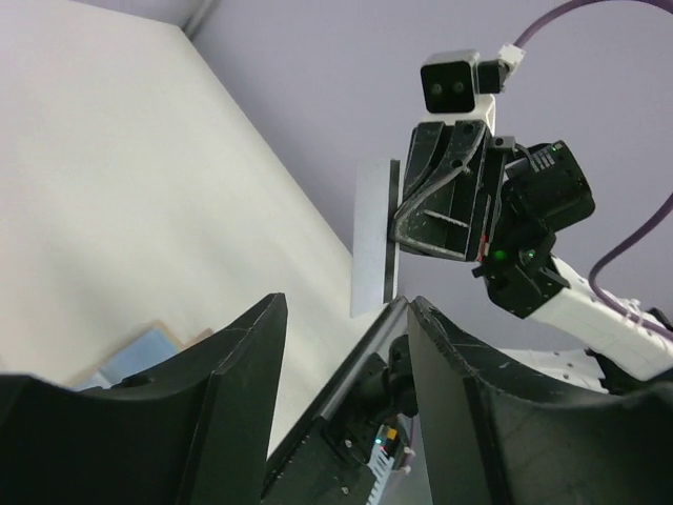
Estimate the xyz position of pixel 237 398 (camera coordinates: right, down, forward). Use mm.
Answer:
(-22, 31, 88)

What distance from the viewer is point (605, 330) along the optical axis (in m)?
0.431

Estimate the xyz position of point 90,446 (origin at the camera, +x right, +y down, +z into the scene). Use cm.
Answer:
(-2.7, 2.1, 4.4)

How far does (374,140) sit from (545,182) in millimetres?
480

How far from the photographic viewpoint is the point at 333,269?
2.461 feet

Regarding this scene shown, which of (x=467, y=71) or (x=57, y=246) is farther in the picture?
(x=57, y=246)

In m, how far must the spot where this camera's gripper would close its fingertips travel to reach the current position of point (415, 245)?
0.120

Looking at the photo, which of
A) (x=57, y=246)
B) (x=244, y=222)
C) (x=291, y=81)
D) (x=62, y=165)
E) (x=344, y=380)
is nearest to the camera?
(x=57, y=246)

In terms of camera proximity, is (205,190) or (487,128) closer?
(487,128)

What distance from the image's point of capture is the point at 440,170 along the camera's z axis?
10.99 inches

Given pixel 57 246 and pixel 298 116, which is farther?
pixel 298 116

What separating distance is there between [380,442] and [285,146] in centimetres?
59.0

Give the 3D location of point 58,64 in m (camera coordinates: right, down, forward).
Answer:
(-0.383, -0.254, 0.548)

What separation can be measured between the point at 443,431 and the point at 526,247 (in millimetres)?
297

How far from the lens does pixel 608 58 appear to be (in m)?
0.622

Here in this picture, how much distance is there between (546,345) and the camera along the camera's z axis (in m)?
0.785

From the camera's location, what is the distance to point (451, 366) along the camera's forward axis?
0.086 m

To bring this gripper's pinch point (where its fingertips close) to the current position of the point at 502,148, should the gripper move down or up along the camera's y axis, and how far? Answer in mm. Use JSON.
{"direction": "up", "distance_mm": 95}

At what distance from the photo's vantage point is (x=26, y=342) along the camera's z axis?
0.348 m

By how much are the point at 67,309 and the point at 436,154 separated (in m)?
0.364

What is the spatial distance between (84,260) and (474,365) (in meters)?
0.451

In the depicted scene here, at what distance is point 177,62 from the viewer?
761 mm

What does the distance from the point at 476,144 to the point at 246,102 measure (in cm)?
69.8

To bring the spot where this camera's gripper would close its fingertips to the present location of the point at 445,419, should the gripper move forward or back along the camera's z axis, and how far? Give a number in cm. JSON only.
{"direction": "back", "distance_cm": 5.8}

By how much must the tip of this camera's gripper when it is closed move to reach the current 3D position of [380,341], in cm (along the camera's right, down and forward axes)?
(6.6, 13.6, 57.6)

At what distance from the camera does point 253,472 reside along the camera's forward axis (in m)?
0.106

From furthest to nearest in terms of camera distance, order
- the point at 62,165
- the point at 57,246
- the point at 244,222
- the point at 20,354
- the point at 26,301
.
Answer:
the point at 244,222 > the point at 62,165 > the point at 57,246 > the point at 26,301 > the point at 20,354
